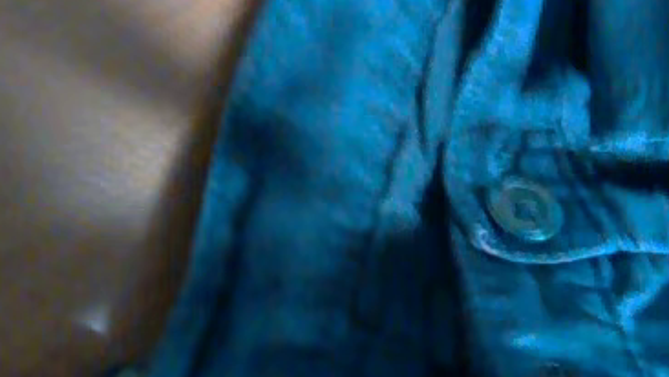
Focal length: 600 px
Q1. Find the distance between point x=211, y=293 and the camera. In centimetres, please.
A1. 10.4cm

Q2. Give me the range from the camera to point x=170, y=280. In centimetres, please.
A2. 10.3cm

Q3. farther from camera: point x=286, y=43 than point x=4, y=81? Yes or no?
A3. Yes

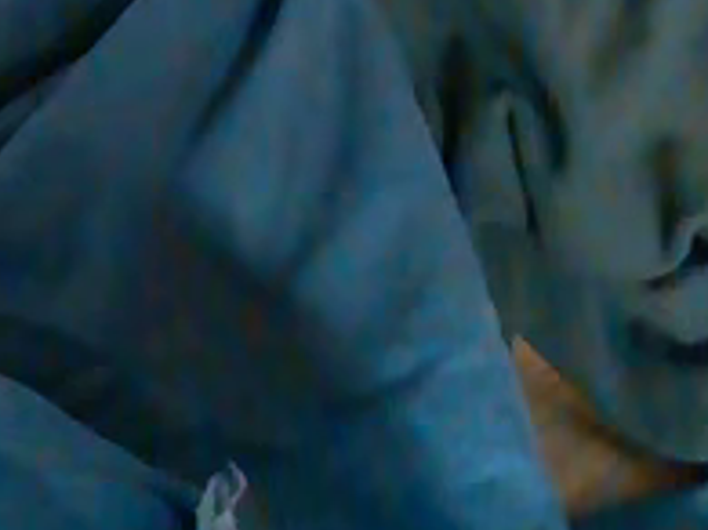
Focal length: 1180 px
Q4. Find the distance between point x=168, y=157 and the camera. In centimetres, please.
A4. 25.9cm

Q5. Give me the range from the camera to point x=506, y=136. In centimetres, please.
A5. 30.1cm

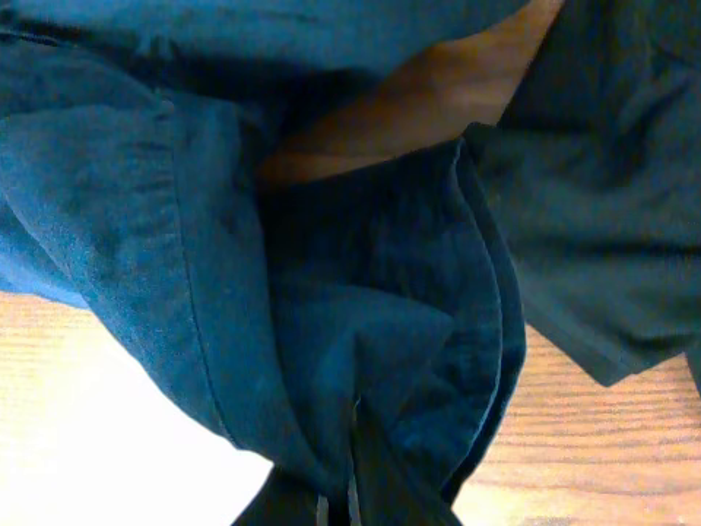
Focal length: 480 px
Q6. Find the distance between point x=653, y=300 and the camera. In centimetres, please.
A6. 24.0cm

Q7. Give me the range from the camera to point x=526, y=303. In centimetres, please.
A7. 24.8cm

